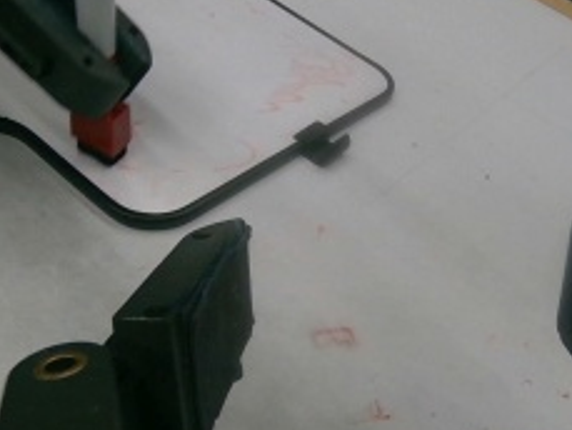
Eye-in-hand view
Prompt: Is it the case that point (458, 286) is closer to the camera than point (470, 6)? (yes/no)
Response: yes

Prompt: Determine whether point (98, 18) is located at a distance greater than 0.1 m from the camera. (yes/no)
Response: yes

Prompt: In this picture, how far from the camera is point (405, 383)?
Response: 0.164 m

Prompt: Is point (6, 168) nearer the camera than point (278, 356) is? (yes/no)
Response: no

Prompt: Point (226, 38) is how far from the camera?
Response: 0.278 m

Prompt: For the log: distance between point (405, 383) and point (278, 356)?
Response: 0.041 m

